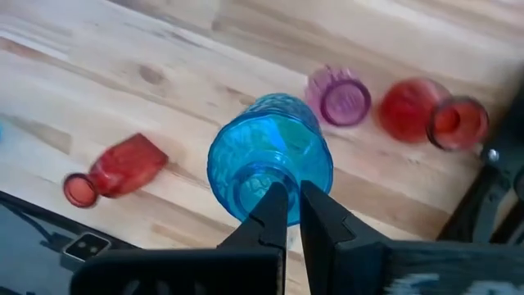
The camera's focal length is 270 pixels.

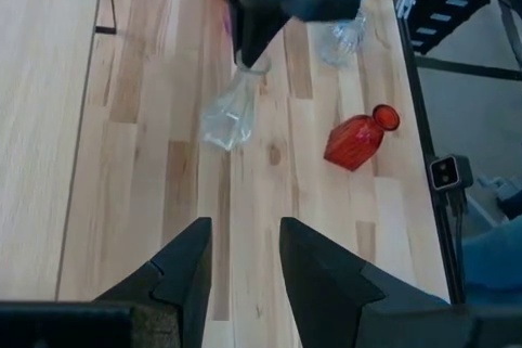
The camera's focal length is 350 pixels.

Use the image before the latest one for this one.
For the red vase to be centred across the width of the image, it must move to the right.
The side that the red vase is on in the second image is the right.
